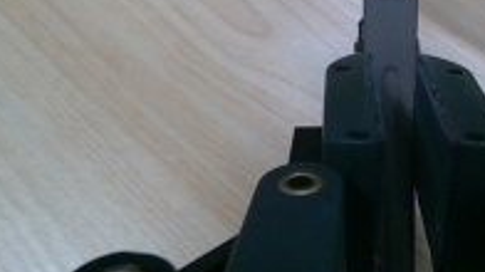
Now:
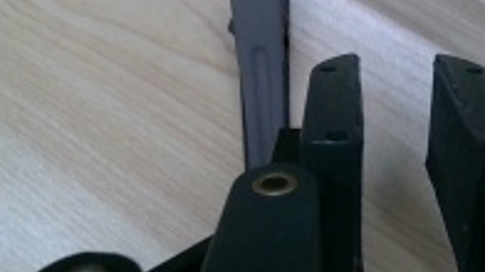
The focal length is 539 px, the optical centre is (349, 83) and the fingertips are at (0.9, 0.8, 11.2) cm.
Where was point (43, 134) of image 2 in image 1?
[198, 176]
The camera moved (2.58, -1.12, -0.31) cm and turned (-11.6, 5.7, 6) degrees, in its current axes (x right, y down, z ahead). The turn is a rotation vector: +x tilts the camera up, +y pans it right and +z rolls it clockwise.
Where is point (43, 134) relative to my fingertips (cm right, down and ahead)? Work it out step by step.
Same point in image 1: (198, 176)
Lens distortion: small
Corrected for the turn = (198, 176) rotated by (11.6, -5.7, -6) degrees = (147, 86)
Shift in x = 147 - 43 = 104 px
Pixels from centre = 147 - 349 = -202 px
Depth = (focal length * move right - pixels from centre * move ahead) / shift = (539 * 2.58 - (-202) * (-0.31)) / 104 = (1390.62 - 62.62) / 104 = 1328 / 104 = 12.8 cm
Right of the camera = (x - centre x) * depth / focal length = (43 - 349) * 12.8 / 539 = -7.3 cm
Down from the camera = (y - centre y) * depth / focal length = (134 - 83) * 12.8 / 539 = 1.2 cm
From the fingertips = (right, down, depth) - fingertips = (-7.3, 1.2, 12.8) - (0.9, 0.8, 11.2) = (-8.2, 0.4, 1.6) cm
If I closed now, would that point be between the fingertips? no
